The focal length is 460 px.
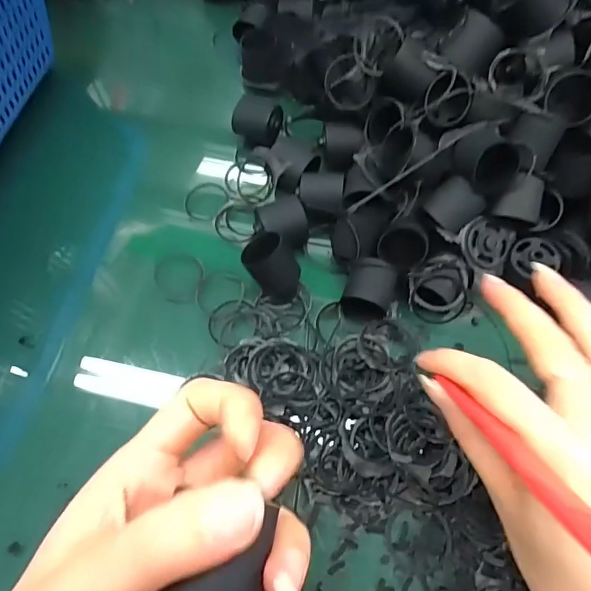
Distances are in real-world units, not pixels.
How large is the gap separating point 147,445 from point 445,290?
0.648 feet

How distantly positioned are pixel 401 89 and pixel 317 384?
196 mm

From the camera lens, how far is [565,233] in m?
0.294

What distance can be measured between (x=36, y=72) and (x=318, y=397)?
1.131 ft

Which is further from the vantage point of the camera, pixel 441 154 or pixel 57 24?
pixel 57 24

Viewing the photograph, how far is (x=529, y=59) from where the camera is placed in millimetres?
287

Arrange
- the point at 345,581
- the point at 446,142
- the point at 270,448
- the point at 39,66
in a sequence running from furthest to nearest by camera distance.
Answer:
the point at 39,66
the point at 446,142
the point at 345,581
the point at 270,448

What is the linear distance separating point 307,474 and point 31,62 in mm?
375

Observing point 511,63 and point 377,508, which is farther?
point 511,63

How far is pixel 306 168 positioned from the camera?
0.324 meters

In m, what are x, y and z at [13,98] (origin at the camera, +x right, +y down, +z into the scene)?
(-0.219, -0.153, 0.358)

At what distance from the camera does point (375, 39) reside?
303 mm

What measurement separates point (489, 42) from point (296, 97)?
153 mm

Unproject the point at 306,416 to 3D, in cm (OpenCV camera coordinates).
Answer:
(0.6, 7.3, 27.6)

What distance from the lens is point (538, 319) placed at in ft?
0.665

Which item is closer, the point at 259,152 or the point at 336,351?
the point at 336,351

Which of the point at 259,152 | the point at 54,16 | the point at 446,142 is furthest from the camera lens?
the point at 54,16

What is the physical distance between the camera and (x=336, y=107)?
0.320 metres

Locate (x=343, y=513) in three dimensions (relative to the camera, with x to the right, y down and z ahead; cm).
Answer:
(2.7, 12.2, 25.9)

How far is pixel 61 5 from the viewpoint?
1.518 feet

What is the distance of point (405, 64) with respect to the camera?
0.289 meters

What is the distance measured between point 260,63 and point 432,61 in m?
0.154

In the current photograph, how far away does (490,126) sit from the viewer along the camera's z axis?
28.3 centimetres
